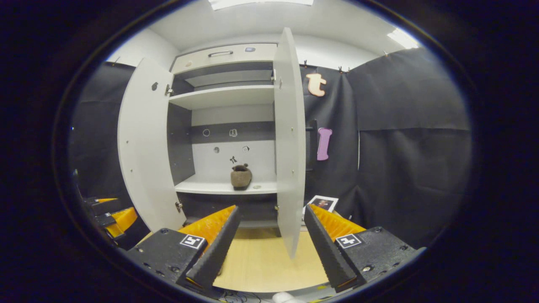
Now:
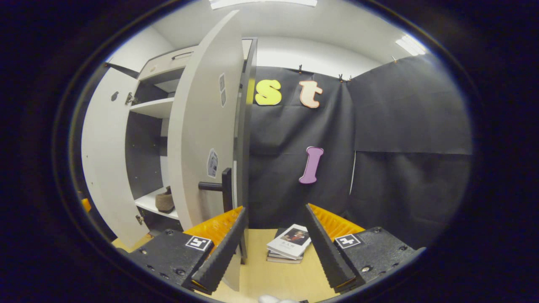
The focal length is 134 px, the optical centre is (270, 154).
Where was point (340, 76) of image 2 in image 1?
[340, 68]
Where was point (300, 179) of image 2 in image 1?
[315, 156]
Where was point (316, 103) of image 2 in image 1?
[322, 92]
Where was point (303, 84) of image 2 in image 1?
[310, 76]
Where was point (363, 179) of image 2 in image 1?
[368, 154]
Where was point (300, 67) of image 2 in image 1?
[305, 62]
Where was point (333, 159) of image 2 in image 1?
[341, 138]
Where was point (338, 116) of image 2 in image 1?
[342, 102]
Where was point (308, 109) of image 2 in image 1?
[316, 97]
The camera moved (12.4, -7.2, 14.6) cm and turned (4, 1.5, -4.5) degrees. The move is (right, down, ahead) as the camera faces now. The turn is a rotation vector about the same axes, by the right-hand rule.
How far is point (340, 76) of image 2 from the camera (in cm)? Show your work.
Match in image 1: (340, 68)
Lens distortion: too large to triangulate
Depth ≈ 86.0 cm
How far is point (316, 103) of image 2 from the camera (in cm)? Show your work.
Match in image 1: (322, 92)
Lens distortion: too large to triangulate
Depth ≈ 87.7 cm
